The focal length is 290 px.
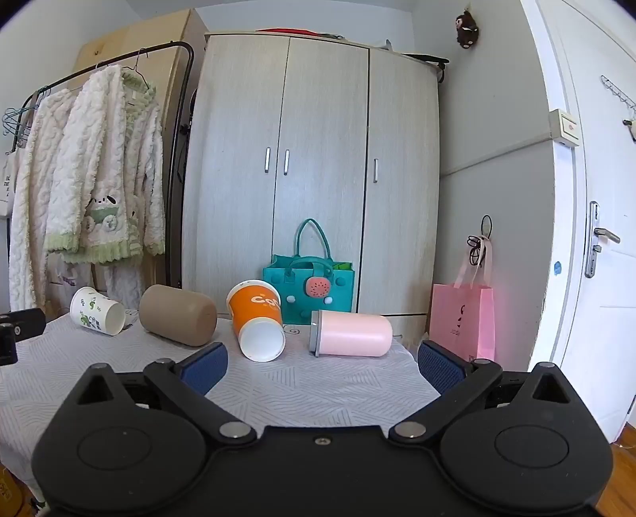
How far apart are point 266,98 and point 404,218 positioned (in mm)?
742

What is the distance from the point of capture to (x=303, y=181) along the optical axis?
1074 millimetres

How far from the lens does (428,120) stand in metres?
1.124

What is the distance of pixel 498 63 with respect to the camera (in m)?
0.699

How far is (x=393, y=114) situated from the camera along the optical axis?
1.092 meters

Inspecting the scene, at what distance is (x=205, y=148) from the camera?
980mm

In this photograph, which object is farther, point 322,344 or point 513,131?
point 513,131

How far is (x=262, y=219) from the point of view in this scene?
3.510ft

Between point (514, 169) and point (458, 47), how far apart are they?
0.741 meters

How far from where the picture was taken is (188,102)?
1.146 metres

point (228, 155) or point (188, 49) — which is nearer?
point (188, 49)

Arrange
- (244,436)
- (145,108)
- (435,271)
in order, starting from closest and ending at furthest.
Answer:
(244,436) < (145,108) < (435,271)

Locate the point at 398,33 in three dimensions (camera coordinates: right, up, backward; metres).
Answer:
(0.541, 1.688, -1.470)

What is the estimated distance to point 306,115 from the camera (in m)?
1.030

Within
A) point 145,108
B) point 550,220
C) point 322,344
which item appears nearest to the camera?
point 322,344

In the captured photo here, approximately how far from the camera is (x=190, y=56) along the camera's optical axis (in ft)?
2.263

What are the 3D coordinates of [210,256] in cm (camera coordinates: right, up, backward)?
(-41.1, 7.9, -105.4)

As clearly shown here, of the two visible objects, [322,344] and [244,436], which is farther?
[322,344]

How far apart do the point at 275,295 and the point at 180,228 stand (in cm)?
78.8

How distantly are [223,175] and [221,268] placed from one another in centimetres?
35.0

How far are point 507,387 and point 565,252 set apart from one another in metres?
0.786

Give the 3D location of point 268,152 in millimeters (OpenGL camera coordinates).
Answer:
(-194, 472, -1031)

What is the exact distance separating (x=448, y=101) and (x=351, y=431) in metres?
1.445
